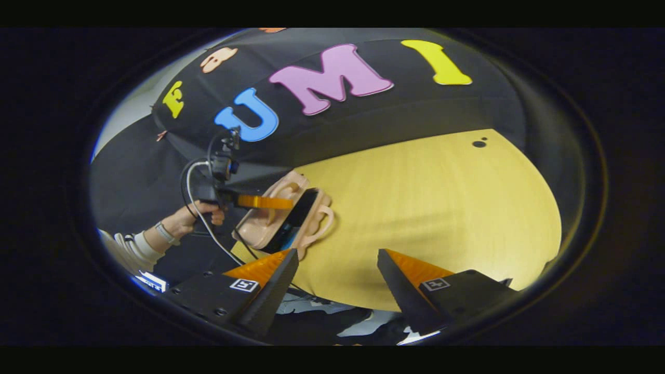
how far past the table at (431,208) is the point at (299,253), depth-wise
by 81 mm
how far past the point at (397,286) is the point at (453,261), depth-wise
by 125 mm
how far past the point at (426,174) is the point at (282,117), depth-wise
by 175 mm
